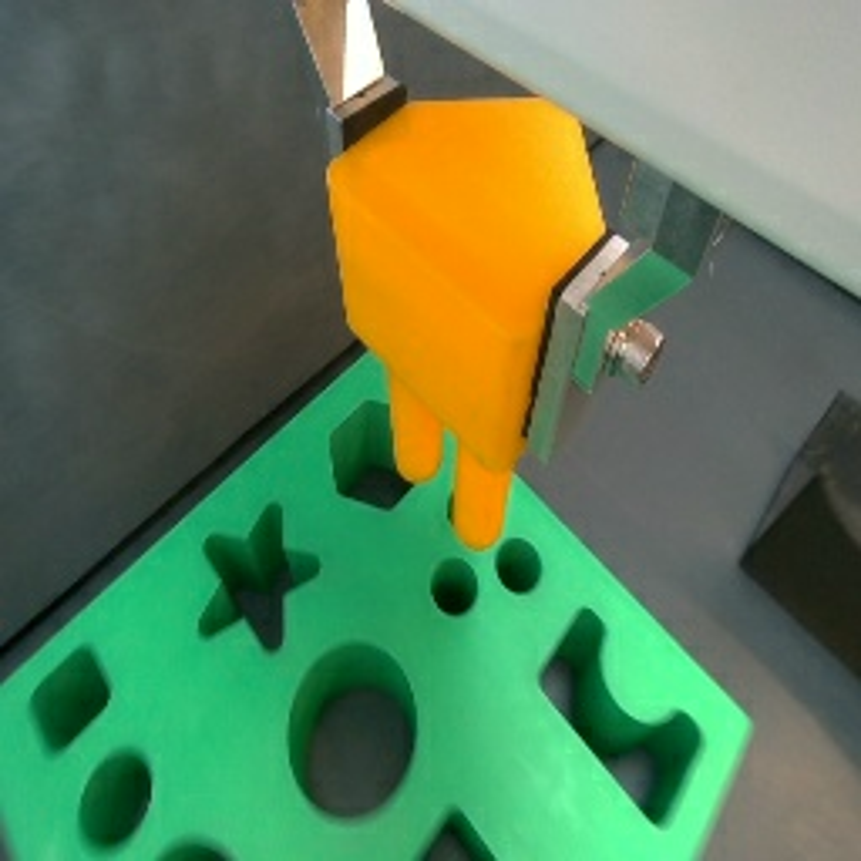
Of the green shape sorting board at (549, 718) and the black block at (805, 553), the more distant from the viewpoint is the black block.
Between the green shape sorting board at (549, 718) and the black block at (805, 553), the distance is 16.0 centimeters.
